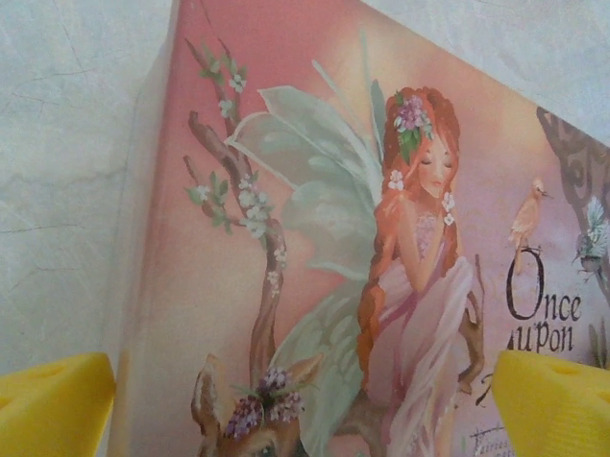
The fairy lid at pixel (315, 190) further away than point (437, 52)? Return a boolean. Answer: false
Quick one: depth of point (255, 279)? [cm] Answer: Estimated at 8.0 cm.
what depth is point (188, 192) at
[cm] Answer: Approximately 7.2 cm.
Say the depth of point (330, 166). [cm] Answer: 9.1 cm, roughly.
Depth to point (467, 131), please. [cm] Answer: About 12.1 cm from the camera.
